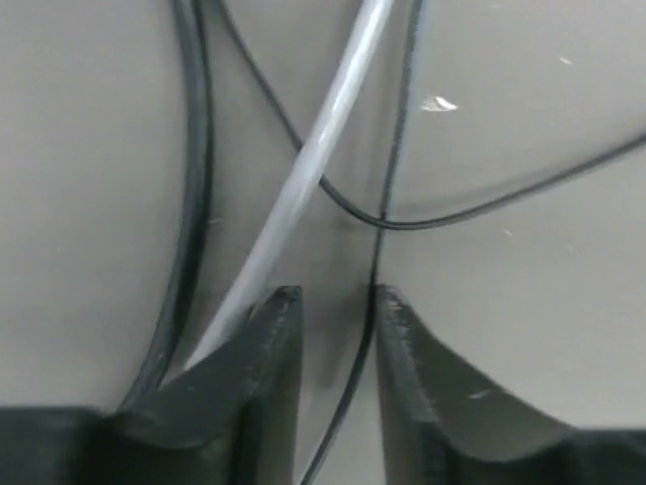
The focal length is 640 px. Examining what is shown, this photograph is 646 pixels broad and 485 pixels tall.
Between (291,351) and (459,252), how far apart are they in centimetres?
4.5

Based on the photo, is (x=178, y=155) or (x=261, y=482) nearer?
(x=261, y=482)

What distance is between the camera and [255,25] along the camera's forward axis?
0.139m

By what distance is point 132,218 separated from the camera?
0.152 meters

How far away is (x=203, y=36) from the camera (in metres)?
0.140

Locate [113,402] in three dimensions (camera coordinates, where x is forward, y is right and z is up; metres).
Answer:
(0.164, -0.053, -0.041)

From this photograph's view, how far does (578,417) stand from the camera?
15.4cm

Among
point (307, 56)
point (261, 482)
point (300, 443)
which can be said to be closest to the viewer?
point (261, 482)

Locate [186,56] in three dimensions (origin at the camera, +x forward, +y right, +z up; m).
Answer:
(0.140, -0.030, 0.041)

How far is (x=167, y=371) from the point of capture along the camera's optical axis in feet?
0.525

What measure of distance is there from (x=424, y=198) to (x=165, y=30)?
70mm

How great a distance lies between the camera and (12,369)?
0.164m

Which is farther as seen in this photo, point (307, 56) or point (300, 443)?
point (300, 443)

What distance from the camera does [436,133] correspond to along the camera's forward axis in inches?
5.56

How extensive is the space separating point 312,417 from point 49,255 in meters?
0.076

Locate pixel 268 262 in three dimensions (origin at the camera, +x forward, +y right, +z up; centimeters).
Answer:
(14.9, -1.3, -0.4)

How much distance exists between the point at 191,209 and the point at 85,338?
0.148 feet

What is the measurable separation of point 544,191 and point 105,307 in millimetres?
108

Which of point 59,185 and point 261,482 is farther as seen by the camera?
point 59,185

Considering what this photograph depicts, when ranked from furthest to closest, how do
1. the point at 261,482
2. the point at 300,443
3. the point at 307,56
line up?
the point at 300,443
the point at 307,56
the point at 261,482

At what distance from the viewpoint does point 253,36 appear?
0.459ft

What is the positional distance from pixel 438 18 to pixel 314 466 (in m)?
0.112

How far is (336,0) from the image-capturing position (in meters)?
0.137
